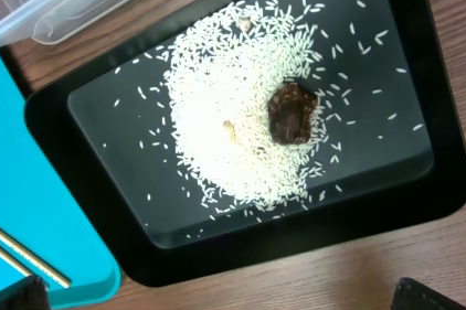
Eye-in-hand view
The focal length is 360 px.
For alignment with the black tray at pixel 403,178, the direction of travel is right.
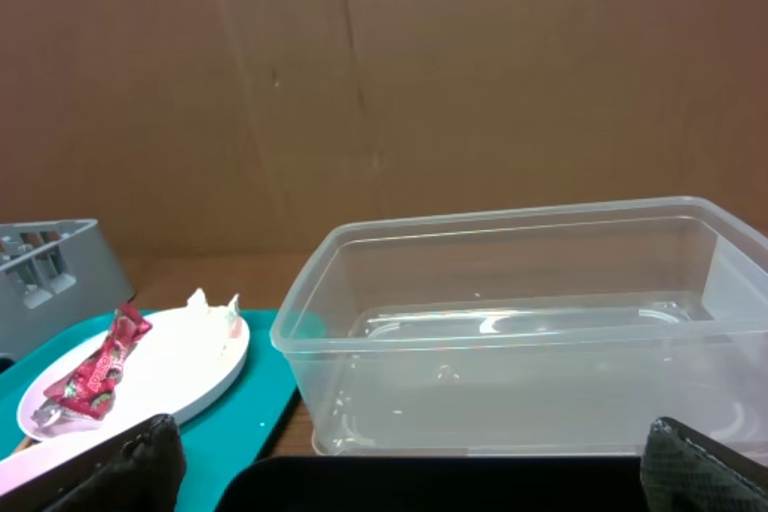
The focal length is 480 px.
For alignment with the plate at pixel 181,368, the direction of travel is left.
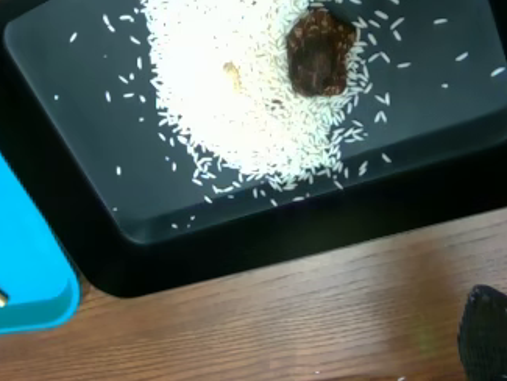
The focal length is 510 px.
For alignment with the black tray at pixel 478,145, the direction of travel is right.
